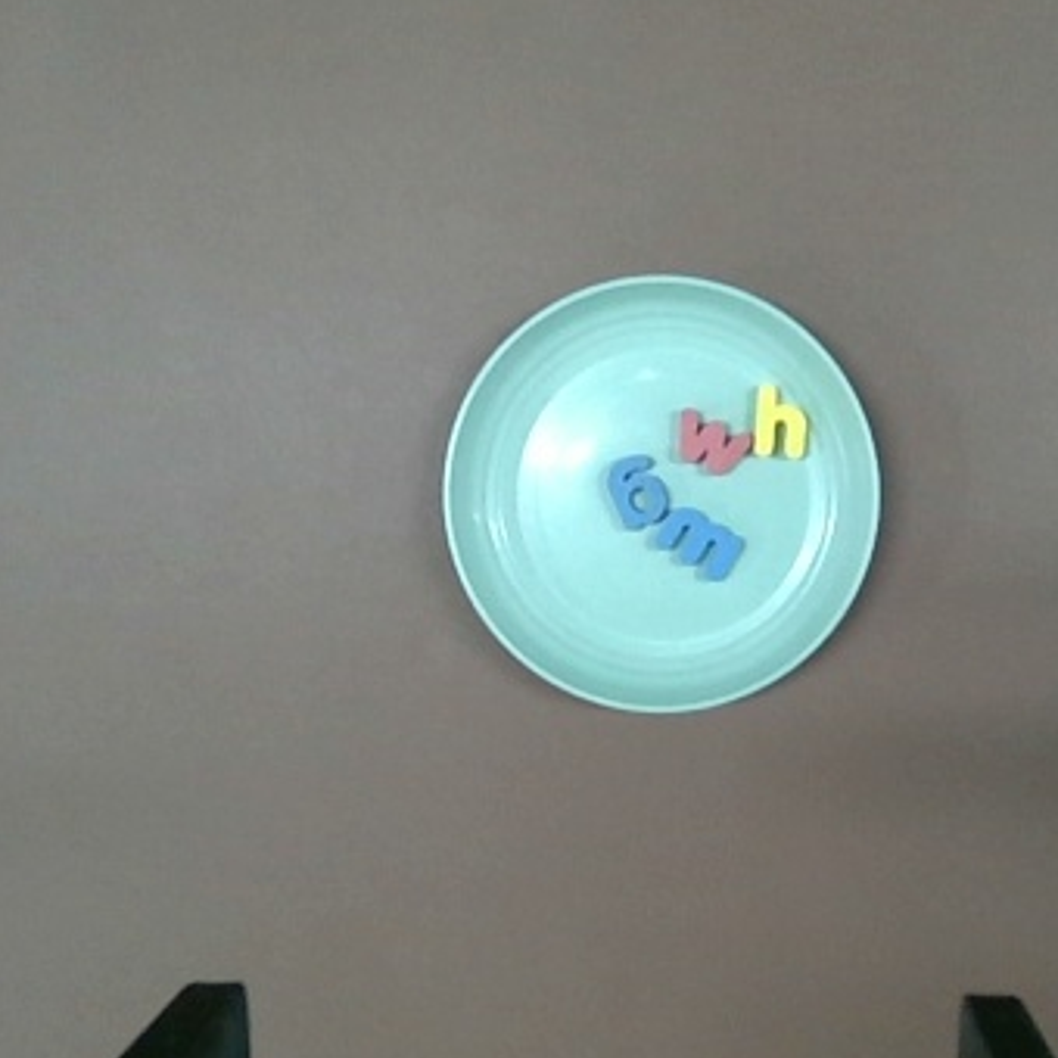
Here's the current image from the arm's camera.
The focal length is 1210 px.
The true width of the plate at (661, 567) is 0.201 m.
